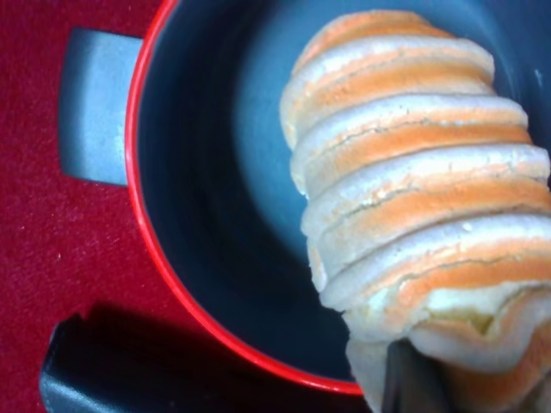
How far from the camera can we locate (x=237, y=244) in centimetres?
20.8

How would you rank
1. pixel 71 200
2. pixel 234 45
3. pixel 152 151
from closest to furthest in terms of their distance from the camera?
1. pixel 152 151
2. pixel 234 45
3. pixel 71 200

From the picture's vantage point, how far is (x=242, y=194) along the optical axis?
21.1cm

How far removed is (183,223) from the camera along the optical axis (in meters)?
0.173

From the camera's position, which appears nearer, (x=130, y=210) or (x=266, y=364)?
(x=266, y=364)

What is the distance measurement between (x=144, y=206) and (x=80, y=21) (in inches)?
3.88

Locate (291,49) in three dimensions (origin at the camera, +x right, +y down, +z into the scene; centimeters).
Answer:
(0.4, -6.1, 20.0)

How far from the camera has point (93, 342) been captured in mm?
208

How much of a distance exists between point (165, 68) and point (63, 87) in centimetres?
2.9

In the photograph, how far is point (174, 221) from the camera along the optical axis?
165mm

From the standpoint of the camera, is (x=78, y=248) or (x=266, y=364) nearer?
(x=266, y=364)

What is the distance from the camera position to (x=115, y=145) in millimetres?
149

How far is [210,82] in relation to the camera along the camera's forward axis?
0.199 m

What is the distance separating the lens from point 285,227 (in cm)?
21.5

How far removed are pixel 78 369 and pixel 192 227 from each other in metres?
0.071

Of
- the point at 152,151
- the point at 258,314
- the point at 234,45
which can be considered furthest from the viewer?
the point at 234,45

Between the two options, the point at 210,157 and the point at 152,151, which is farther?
the point at 210,157

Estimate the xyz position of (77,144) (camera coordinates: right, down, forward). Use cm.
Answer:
(-5.8, -1.8, 15.1)

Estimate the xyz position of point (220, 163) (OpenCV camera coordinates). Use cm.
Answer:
(-2.4, -1.8, 20.8)

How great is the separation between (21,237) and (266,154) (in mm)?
110

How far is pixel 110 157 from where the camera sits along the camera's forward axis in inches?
5.91

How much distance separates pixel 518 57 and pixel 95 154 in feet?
0.492

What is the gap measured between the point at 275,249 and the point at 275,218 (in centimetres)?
1.3
